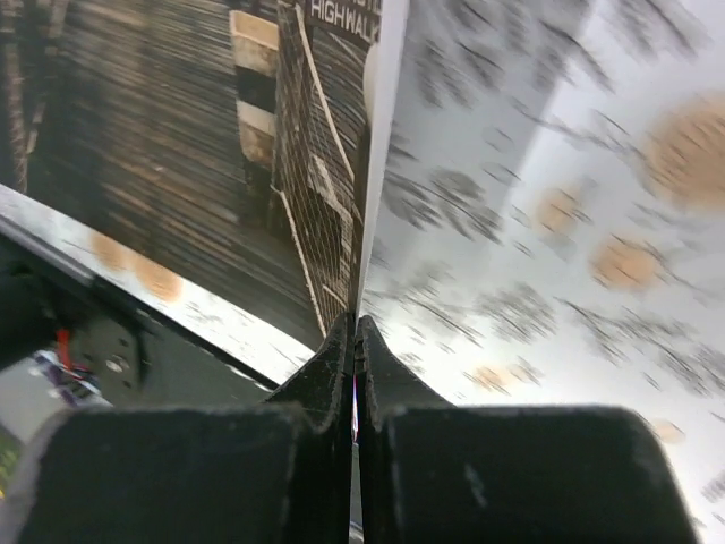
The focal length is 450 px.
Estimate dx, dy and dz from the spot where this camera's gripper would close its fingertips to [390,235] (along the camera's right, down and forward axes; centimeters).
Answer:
(1.4, -3.3, 2.7)

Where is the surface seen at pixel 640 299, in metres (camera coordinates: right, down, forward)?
(0.092, 0.009, 0.144)

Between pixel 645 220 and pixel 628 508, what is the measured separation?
0.423ft

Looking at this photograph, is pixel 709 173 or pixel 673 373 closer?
pixel 709 173

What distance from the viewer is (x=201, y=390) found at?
0.28m

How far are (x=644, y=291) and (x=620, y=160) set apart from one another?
44mm

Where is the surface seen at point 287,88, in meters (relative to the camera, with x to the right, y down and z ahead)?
(-0.026, -0.066, 0.157)

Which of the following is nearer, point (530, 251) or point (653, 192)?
point (653, 192)

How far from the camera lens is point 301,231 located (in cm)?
18.1

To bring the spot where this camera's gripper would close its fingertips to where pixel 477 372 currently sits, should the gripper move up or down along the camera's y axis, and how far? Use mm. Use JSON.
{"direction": "down", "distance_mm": 23}

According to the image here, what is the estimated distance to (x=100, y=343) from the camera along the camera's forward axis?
0.30 metres

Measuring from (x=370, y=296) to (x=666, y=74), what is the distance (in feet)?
0.41

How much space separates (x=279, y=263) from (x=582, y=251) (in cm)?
12.1

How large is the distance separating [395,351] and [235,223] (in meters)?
0.09

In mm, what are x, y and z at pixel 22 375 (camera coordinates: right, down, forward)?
(-313, 94, 407)

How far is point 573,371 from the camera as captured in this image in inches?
6.49

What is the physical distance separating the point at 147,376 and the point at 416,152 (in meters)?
0.25

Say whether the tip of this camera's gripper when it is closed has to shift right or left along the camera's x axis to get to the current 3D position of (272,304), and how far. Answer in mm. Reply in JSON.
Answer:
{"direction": "left", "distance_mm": 41}

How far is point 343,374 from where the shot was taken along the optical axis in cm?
9.6

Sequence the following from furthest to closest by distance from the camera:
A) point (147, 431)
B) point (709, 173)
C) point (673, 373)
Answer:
1. point (673, 373)
2. point (709, 173)
3. point (147, 431)

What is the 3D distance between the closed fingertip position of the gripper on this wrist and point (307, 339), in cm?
7.6

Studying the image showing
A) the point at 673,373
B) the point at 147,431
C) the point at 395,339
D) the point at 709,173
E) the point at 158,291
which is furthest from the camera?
the point at 158,291

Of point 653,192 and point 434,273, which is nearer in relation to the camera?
point 653,192

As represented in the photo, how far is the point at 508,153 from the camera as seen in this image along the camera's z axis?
0.14m

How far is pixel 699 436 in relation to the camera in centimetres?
15.3

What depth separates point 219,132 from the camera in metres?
0.18

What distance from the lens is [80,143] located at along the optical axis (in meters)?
0.22
